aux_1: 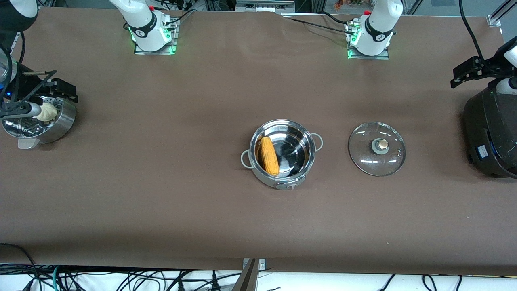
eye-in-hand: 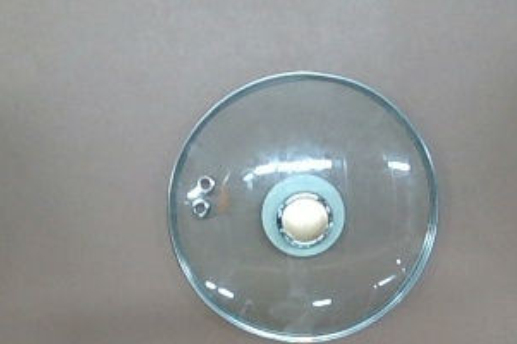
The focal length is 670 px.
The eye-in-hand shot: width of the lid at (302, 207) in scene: 23.8 cm
